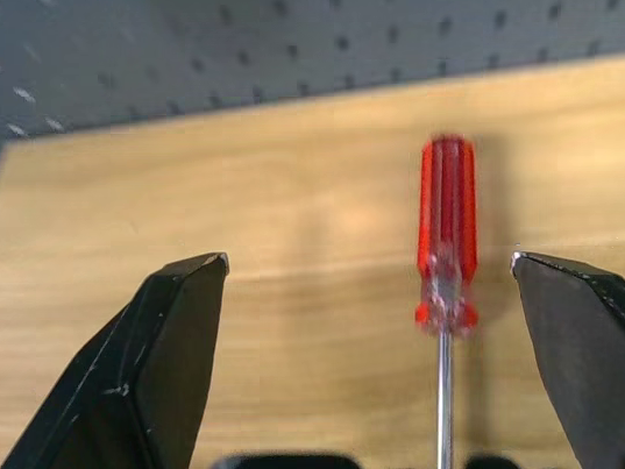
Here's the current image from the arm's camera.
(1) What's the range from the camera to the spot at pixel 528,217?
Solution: 0.180 m
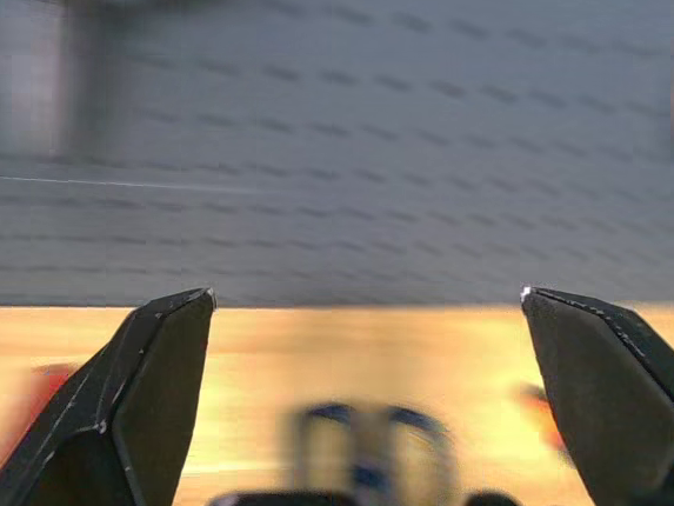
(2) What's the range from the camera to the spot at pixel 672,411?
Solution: 0.062 m
